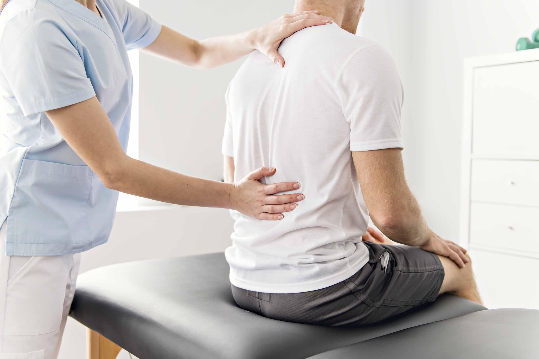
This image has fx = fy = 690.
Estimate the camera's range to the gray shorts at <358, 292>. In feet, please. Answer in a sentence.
Measured from the camera, the gray shorts at <358, 292> are 4.9ft away.
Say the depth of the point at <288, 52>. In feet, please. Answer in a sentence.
The camera depth at the point at <288, 52> is 5.1ft.
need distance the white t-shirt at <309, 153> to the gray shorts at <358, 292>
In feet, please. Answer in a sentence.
distance from the white t-shirt at <309, 153> to the gray shorts at <358, 292> is roughly 1.0ft
